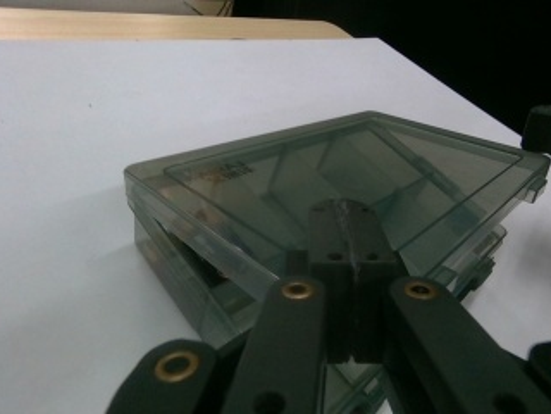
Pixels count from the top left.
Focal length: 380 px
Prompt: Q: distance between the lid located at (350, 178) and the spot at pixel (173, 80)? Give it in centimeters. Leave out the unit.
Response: 19.0

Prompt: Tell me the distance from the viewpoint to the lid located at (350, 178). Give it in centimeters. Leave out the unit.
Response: 22.1

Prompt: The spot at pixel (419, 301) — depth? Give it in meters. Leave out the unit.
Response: 0.065

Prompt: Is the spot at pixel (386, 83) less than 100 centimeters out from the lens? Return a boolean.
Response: True

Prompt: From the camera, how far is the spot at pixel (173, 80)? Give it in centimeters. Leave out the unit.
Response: 32.3

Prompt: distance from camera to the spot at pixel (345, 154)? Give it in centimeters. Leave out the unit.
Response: 24.4

